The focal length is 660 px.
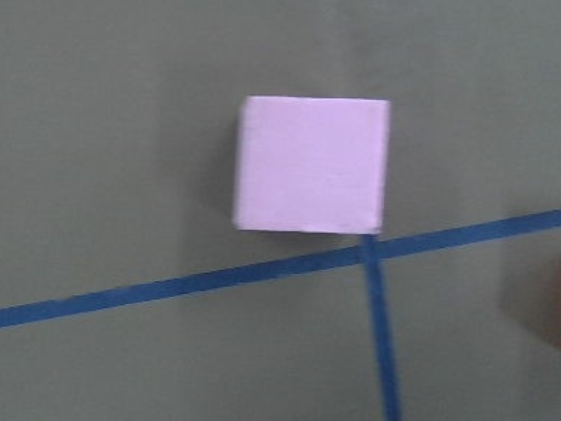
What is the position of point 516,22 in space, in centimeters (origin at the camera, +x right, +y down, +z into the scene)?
(12.1, -9.7, 34.9)

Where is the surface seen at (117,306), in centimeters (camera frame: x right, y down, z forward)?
(-8.2, 4.8, 32.9)

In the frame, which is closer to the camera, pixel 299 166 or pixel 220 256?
pixel 299 166

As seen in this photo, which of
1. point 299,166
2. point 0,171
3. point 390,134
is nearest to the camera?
point 299,166

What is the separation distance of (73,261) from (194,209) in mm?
66

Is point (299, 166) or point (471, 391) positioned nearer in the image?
point (299, 166)

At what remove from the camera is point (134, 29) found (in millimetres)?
322

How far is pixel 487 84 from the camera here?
349 mm

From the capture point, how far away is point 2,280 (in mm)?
320

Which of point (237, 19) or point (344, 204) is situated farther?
point (237, 19)

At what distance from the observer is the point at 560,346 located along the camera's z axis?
0.36 metres

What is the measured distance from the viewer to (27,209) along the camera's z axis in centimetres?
32.0

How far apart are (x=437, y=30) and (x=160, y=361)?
0.722 feet

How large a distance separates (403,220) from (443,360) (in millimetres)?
77

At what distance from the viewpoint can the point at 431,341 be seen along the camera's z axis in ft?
1.16

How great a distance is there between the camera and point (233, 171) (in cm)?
33.3

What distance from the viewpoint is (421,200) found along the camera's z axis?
0.35m

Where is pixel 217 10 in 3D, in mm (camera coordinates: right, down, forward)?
(-31, -100, 328)

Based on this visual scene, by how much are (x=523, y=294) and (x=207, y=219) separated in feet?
0.56

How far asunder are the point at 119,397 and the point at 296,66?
0.623 feet

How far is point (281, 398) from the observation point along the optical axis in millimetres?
344

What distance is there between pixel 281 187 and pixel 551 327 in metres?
0.18

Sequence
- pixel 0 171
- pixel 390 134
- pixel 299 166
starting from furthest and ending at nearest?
pixel 390 134 > pixel 0 171 > pixel 299 166
